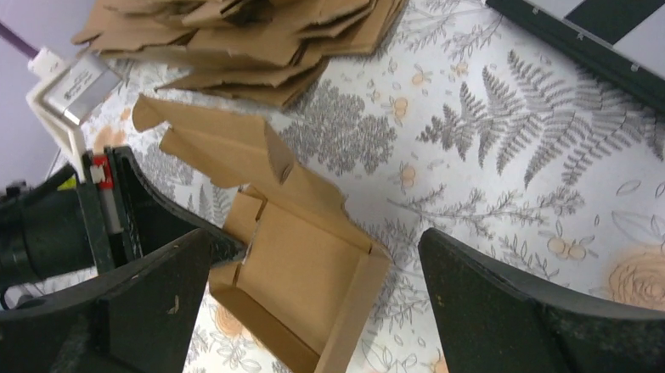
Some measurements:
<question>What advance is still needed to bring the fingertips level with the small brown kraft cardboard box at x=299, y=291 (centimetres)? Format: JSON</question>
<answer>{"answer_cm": 3.2}</answer>
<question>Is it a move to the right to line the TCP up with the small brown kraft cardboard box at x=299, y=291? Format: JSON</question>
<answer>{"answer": false}</answer>
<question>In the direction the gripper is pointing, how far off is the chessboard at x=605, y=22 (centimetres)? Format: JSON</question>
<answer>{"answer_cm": 13.4}</answer>
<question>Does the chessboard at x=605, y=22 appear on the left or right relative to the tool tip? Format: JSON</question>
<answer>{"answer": "right"}</answer>
